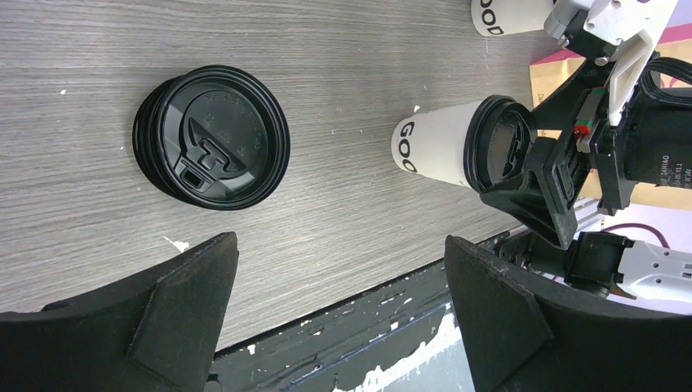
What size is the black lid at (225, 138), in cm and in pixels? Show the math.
Real size: about 9.8 cm
Edge pixels: (134, 125), (288, 147)
Apparent size = sqrt((288 - 134)^2 + (147 - 125)^2) = 156 px
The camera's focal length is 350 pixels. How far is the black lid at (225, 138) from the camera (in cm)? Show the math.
Distance from the camera = focal length * real size / apparent size = 350 * 9.8 / 156 = 22.0 cm
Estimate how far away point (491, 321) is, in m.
0.10
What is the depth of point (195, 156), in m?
0.22
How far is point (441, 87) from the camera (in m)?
0.42
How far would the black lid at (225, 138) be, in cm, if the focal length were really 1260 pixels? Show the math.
Distance from the camera = focal length * real size / apparent size = 1260 * 9.8 / 156 = 79.2 cm
